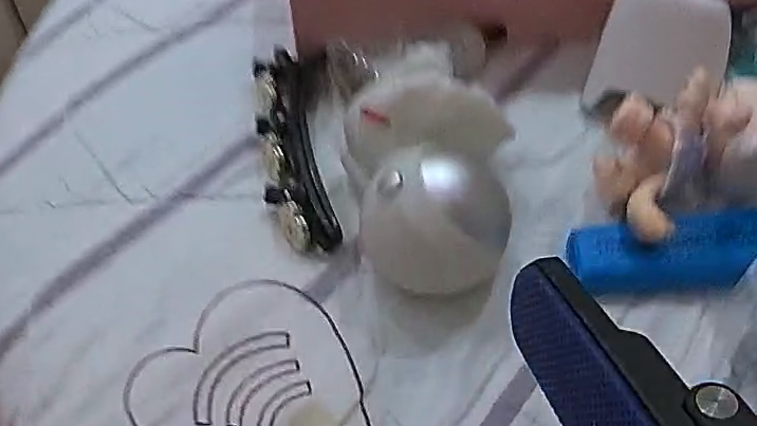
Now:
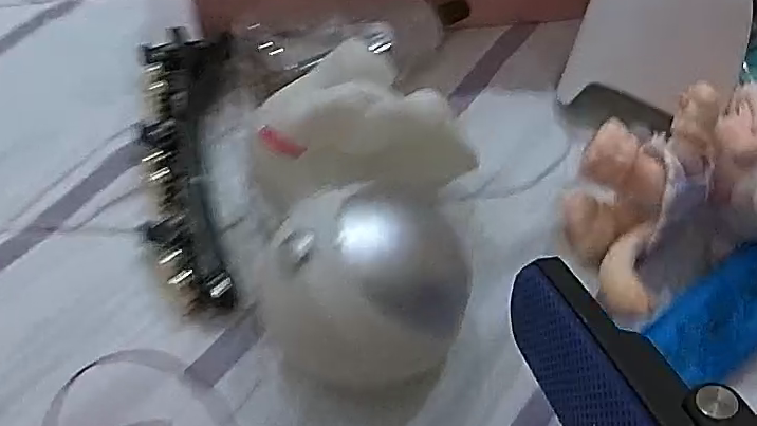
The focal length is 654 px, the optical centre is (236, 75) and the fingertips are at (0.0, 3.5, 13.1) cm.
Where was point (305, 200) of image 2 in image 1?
[393, 154]
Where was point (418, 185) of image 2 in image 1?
[475, 150]
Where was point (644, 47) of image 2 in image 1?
[647, 56]
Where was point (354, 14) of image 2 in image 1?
[418, 36]
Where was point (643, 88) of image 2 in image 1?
[648, 89]
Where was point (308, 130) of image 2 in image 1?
[392, 108]
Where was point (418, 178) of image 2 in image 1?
[475, 145]
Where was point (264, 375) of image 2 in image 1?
[361, 293]
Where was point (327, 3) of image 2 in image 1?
[396, 29]
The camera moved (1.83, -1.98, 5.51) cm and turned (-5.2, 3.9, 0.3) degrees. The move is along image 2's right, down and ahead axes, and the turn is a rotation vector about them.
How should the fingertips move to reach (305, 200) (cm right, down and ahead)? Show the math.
Match in image 1: (393, 154)
Lens distortion: small
Corrected for the turn = (393, 154) rotated by (5.2, -3.9, -0.3) degrees = (346, 93)
Disparity in y = 93 - 200 = -107 px
Pixels from centre = 93 - 75 = 18 px
Depth = (focal length × move down - pixels from centre × move ahead) / disparity = (654 × (-1.98) - 18 × 5.51) / (-107) = (-1294.92 - 99.18) / (-107) = -1394.1 / (-107) = 13.0 cm
Right of the camera = (x - centre x) × depth / focal length = (305 - 236) × 13.0 / 654 = 1.4 cm
Down from the camera = (y - centre y) × depth / focal length = (200 - 75) × 13.0 / 654 = 2.5 cm
Offset = (right, down, depth) - fingertips = (1.4, 2.5, 13.0) - (0.0, 3.5, 13.1) = (1.4, -1.0, -0.1) cm
Would the fingertips close on that exact spot? yes
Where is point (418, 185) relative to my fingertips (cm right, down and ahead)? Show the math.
Match in image 1: (475, 150)
Lens distortion: small
Corrected for the turn = (475, 150) rotated by (5.2, -3.9, -0.3) degrees = (425, 88)
Disparity in y = 88 - 185 = -97 px
Pixels from centre = 88 - 75 = 13 px
Depth = (focal length × move down - pixels from centre × move ahead) / disparity = (654 × (-1.98) - 13 × 5.51) / (-97) = (-1294.92 - 71.63) / (-97) = -1366.55 / (-97) = 14.1 cm
Right of the camera ≈ 4.1 cm
Down from the camera ≈ 2.4 cm
Offset = (right, down, depth) - fingertips = (4.1, 2.4, 14.1) - (0.0, 3.5, 13.1) = (4.1, -1.1, 1.0) cm
Would the fingertips close on that exact spot? maybe
